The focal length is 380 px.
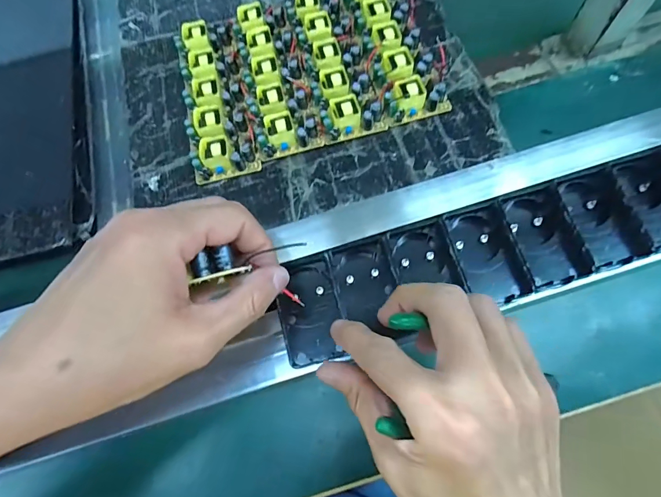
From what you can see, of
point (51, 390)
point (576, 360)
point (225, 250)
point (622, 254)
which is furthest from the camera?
point (576, 360)

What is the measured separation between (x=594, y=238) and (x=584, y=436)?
218mm

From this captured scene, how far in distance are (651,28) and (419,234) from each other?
1.221 feet

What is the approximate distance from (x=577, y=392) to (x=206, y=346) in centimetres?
29.7

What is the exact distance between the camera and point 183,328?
174 mm

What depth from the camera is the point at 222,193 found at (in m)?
0.37

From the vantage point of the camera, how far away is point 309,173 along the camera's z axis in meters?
0.36

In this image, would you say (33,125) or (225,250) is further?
(33,125)

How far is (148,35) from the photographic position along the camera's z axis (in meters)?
0.44

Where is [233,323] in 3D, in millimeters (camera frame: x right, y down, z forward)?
(-49, 38, 195)

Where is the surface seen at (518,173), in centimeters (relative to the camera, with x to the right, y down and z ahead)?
(14.2, -5.7, 28.8)

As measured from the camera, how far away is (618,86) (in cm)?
39.1

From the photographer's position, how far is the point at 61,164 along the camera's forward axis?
378 millimetres

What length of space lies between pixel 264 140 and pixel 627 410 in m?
0.42

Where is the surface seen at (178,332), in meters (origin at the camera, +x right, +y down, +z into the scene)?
(-0.069, 0.038, 0.172)

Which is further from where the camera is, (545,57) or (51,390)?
(545,57)

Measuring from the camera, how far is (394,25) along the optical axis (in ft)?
1.27

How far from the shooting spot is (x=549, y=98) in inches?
15.34

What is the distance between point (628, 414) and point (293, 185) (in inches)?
14.81

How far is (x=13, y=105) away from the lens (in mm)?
399

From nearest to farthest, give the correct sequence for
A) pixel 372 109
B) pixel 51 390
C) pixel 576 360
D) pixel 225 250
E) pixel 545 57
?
pixel 51 390, pixel 225 250, pixel 576 360, pixel 372 109, pixel 545 57

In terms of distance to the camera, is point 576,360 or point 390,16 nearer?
point 576,360

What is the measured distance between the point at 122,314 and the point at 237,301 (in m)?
0.06
